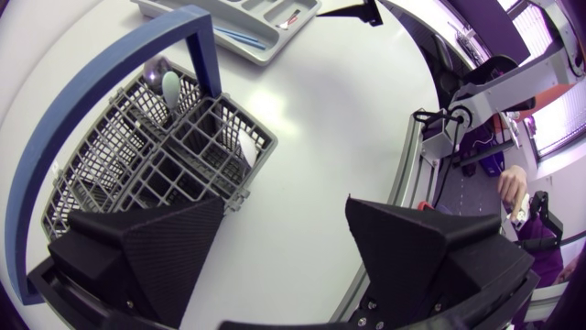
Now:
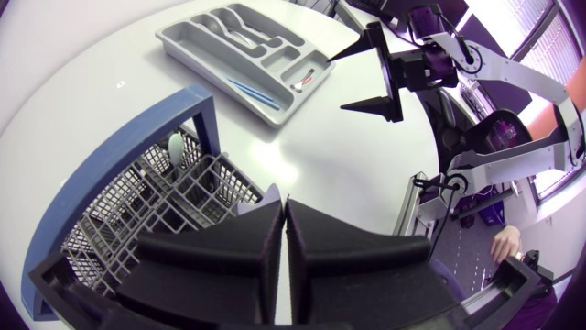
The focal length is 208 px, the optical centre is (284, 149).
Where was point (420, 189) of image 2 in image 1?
[422, 124]
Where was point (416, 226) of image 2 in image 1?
[421, 164]
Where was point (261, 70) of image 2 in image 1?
[242, 12]
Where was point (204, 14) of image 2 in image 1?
out of view
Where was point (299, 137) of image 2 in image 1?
[289, 74]
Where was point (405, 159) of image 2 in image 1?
[403, 96]
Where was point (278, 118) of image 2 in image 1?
[264, 55]
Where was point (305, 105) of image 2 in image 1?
[292, 43]
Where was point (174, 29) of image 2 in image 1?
out of view
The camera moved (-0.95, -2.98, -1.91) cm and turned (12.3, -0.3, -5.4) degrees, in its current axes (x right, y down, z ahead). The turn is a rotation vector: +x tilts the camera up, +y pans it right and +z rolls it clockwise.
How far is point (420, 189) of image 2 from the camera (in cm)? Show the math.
In image 1: (422, 124)
Lens distortion: too large to triangulate
Depth ≈ 36.2 cm
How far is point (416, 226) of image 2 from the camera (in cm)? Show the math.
In image 1: (421, 164)
Lens distortion: too large to triangulate
Depth ≈ 31.8 cm
